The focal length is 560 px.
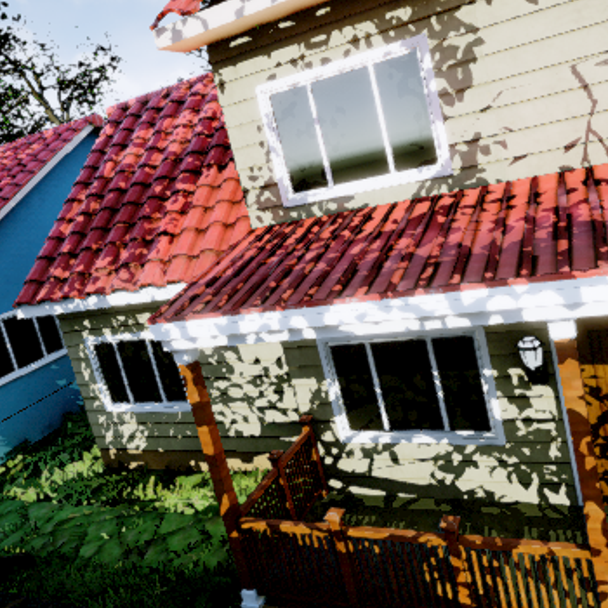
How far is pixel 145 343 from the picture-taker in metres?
9.47

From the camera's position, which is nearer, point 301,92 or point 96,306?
point 301,92

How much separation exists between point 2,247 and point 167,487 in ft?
22.1

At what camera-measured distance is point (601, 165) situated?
15.7 feet

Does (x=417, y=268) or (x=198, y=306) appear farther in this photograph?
(x=198, y=306)

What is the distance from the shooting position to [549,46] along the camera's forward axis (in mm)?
4674

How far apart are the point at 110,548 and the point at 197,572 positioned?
1.69 m

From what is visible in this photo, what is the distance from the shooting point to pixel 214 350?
8.79 meters

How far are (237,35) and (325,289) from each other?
3.39m

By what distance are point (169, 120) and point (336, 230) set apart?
618 cm

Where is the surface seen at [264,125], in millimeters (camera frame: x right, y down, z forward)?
(-433, -2049, 6174)

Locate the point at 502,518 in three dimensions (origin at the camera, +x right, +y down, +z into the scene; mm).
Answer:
(2155, 2263, 6141)

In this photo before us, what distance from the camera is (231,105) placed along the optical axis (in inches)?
248

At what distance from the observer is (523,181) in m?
5.09

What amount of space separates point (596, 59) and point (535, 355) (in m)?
2.78

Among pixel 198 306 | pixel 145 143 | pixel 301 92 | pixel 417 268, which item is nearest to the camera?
pixel 417 268

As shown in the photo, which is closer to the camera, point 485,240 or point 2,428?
point 485,240

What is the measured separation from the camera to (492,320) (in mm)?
3761

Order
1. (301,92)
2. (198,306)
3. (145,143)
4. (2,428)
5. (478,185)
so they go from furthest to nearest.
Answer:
(2,428), (145,143), (301,92), (478,185), (198,306)

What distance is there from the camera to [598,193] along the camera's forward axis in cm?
429

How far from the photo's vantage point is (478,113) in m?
5.14

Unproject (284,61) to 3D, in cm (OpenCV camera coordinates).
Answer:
(-21, -266, 582)

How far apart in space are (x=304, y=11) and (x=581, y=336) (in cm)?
437
